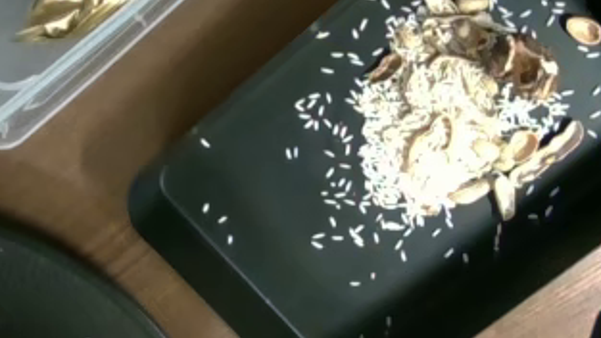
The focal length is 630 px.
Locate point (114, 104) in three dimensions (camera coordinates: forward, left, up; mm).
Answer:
(358, 108, 38)

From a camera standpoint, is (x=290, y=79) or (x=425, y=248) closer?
(x=290, y=79)

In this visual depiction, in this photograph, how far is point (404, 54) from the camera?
341mm

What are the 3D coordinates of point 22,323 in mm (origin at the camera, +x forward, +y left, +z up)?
(398, 176, -97)

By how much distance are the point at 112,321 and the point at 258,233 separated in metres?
0.109

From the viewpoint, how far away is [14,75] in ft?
1.135

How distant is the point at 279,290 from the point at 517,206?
5.91 inches

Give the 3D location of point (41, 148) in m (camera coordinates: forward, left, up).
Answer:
(0.367, 0.154, 0.012)

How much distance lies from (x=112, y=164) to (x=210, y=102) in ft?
0.231

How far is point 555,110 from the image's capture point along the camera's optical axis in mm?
349

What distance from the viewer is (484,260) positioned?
1.241ft

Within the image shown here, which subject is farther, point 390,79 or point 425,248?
point 425,248

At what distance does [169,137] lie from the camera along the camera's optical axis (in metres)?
0.364

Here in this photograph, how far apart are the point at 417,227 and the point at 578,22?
146mm

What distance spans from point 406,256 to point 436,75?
0.362 ft

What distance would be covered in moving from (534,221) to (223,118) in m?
0.191

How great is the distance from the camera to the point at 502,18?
1.099 feet

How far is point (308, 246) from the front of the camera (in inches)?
14.96

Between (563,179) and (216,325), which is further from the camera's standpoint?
(216,325)

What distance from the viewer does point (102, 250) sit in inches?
15.18

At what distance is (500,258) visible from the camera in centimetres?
37.6
